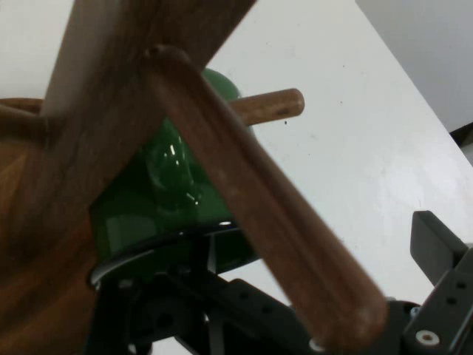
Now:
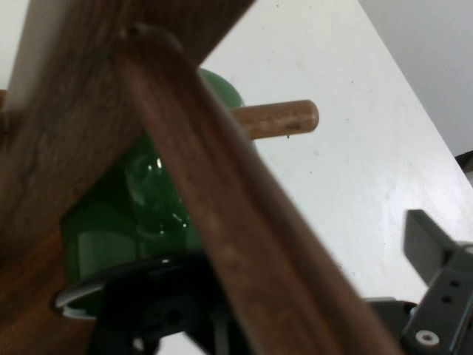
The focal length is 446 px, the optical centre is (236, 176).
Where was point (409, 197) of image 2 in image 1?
[405, 174]
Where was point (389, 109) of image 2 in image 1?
[381, 90]
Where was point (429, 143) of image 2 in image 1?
[422, 121]
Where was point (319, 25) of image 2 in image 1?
[309, 14]
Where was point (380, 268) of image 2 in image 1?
[381, 241]
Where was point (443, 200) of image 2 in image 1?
[439, 174]
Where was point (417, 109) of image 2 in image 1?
[410, 89]
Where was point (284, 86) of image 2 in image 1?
[279, 74]
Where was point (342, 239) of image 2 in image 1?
[342, 216]
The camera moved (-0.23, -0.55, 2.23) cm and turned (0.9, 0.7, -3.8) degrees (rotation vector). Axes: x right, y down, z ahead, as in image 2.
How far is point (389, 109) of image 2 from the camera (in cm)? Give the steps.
Match in image 1: (381, 90)
Lens distortion: small
Without the rotation = (381, 90) rotated by (-0.9, -0.7, 3.8) degrees = (380, 107)
Parallax in x = 380 − 389 = -9 px, too small to triangulate
Depth ≈ 47.5 cm
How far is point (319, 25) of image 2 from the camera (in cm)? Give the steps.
Match in image 1: (309, 14)
Lens distortion: small
Without the rotation = (309, 14) rotated by (-0.9, -0.7, 3.8) degrees = (313, 27)
Parallax in x = 313 − 319 = -6 px, too small to triangulate
Depth ≈ 45.1 cm
